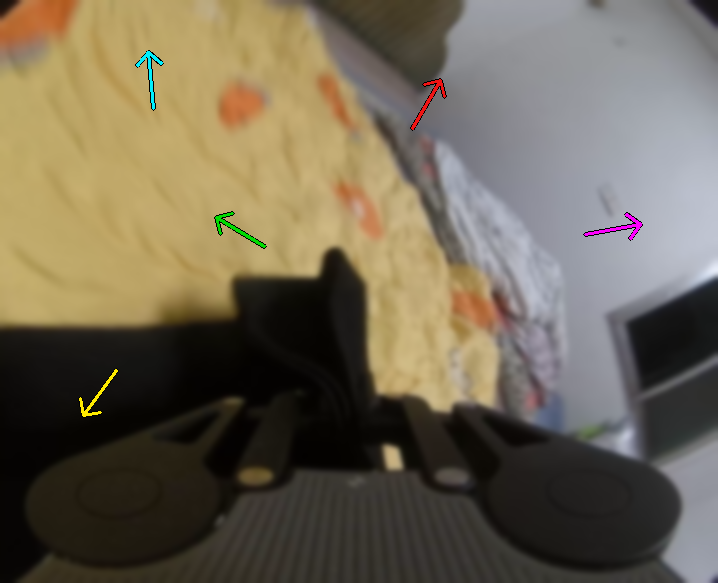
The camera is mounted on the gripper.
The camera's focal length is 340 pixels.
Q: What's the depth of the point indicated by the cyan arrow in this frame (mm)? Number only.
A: 206
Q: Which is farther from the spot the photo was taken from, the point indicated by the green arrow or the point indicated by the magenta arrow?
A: point indicated by the magenta arrow
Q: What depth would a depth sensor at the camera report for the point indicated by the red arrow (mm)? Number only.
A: 1824
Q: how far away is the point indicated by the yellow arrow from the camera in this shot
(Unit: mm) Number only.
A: 110
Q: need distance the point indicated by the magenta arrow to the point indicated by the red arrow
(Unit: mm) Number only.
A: 1541
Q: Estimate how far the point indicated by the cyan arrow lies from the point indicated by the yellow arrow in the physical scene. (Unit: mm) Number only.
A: 315
